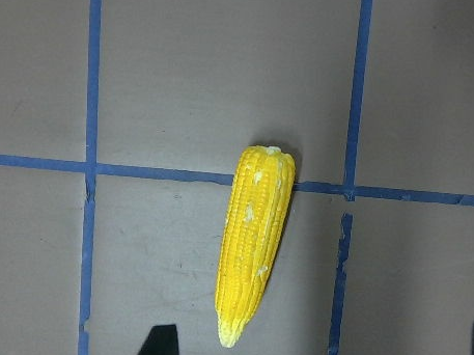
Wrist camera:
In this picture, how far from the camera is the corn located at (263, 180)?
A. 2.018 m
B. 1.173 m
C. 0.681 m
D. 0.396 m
D
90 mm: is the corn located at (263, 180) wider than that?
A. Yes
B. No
B
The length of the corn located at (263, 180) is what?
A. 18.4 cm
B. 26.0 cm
A
